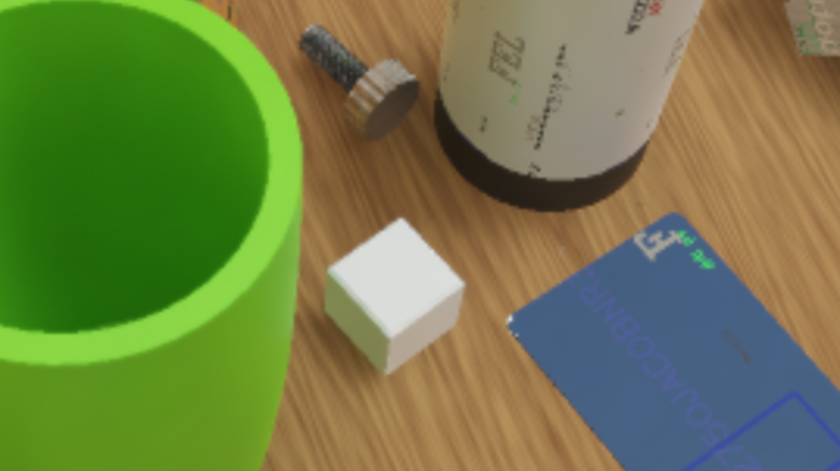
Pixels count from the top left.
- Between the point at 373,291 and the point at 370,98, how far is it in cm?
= 5.3
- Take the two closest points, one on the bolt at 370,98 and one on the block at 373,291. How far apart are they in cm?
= 3.0
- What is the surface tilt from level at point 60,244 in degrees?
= 85
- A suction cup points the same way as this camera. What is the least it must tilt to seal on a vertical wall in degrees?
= 60
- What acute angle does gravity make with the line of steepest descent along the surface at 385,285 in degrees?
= 90
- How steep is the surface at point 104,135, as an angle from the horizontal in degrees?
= 88
